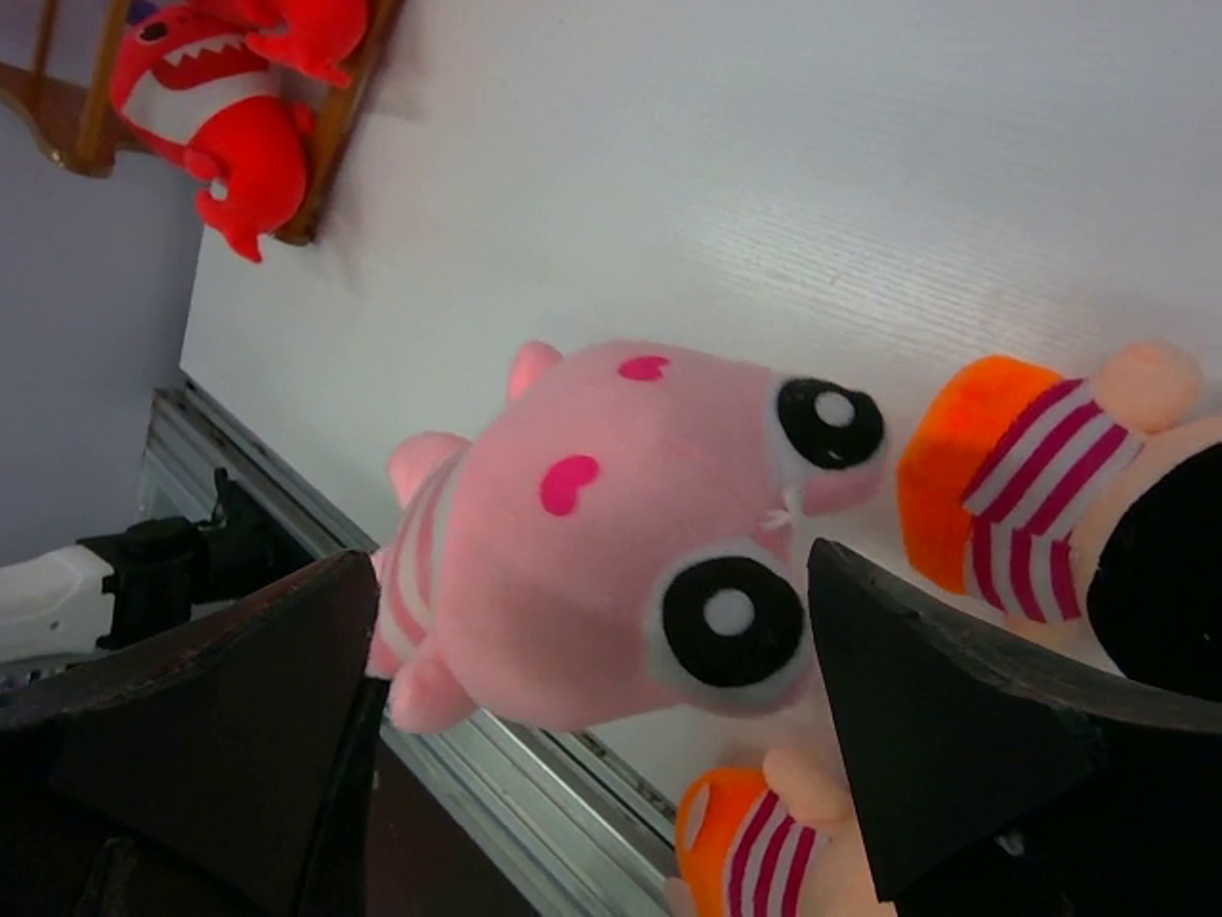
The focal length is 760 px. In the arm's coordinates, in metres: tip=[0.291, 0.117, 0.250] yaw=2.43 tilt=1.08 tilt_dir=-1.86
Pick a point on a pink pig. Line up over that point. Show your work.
Pink pig: at (583, 572)
Where the gripper would land: (680, 552)
Gap right in the picture ≈ -0.022 m
Gap up in the picture ≈ -0.005 m
Picture right, in the arm's axes = (cos(yaw), sin(yaw)) = (cos(2.43), sin(2.43)) = (-0.757, 0.653)
Picture up, in the arm's axes = (-sin(yaw), cos(yaw)) = (-0.653, -0.757)
Move = gap right × picture right + gap up × picture up = -0.022 × (-0.757, 0.653) + (-0.005) × (-0.653, -0.757) = (0.020, -0.011) m
Target = tip + move = (0.291, 0.117) + (0.020, -0.011) = (0.311, 0.106) m
Distance to move = √(0.020² + (-0.011)²) = 0.023 m
Lined up before the move (within 0.02 m)? 0.023 ≥ 0.02, so no
